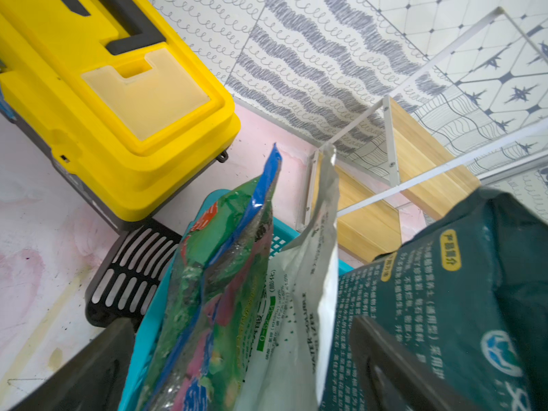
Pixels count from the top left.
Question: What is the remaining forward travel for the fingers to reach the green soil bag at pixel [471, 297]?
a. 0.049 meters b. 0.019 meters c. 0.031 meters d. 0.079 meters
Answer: c

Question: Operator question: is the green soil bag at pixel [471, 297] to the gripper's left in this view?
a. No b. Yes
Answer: a

